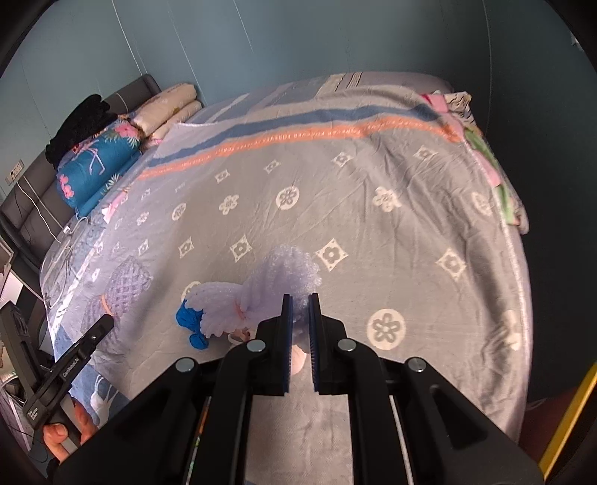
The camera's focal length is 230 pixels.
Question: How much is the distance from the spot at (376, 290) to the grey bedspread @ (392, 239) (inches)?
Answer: 3.0

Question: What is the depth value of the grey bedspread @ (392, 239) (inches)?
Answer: 11.5

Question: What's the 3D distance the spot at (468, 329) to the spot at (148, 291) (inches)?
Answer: 20.7

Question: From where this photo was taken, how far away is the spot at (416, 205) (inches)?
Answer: 11.9

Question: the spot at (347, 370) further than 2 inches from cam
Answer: Yes.

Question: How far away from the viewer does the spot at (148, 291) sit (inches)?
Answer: 14.9

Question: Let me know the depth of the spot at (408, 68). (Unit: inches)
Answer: 36.4

